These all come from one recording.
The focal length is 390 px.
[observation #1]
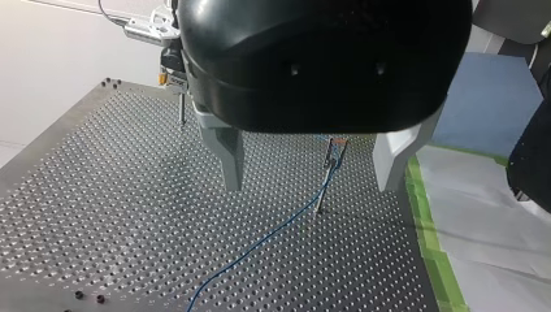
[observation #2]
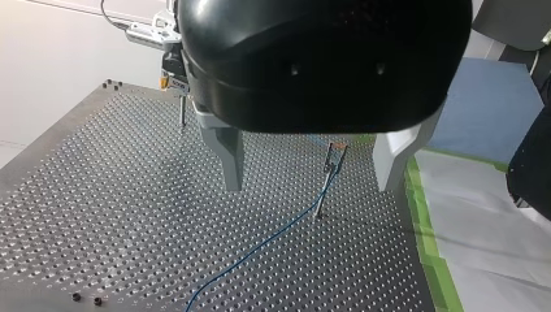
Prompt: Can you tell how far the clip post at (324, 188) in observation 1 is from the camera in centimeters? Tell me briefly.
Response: 75.1 cm, roughly.

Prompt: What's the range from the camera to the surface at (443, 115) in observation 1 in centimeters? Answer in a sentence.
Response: The camera is 125.4 cm from the surface at (443, 115) in observation 1.

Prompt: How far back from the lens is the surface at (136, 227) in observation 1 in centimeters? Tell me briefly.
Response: Roughly 66.3 cm.

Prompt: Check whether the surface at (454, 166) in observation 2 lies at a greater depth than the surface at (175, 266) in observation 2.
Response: Yes

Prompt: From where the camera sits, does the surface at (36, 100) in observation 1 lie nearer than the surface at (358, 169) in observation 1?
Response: No

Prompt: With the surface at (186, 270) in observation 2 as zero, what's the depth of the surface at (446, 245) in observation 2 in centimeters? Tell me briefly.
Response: By about 16.9 cm.

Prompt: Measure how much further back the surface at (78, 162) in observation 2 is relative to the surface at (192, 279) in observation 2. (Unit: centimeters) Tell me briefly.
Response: 17.7 cm, approximately.

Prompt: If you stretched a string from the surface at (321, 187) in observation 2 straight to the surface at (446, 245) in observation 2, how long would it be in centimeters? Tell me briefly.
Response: They're about 27.2 cm apart.

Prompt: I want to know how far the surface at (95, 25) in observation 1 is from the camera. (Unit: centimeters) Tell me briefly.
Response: Somewhere near 146.7 cm.

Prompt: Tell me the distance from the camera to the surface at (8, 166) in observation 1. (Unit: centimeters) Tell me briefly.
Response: Looks like 72.8 cm.

